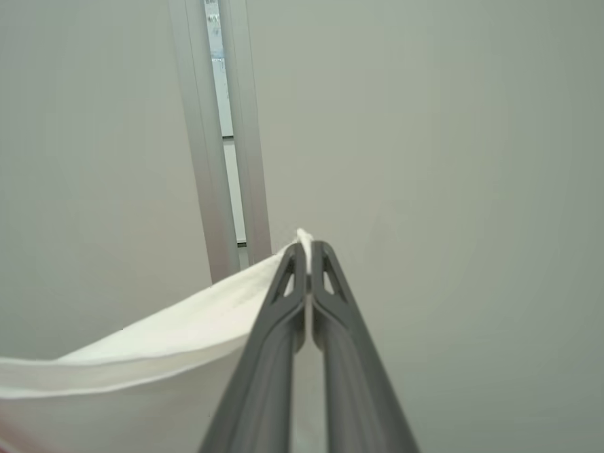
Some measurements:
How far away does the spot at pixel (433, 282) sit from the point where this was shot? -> 44.6 centimeters.
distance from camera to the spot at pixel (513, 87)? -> 39.1 centimeters.
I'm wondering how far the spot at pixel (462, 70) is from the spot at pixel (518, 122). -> 9.3 centimeters.
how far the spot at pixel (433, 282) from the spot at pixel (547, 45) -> 31.1 centimeters.
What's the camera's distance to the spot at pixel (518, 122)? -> 40.0 centimeters.
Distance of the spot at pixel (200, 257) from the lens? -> 43.6 centimeters.
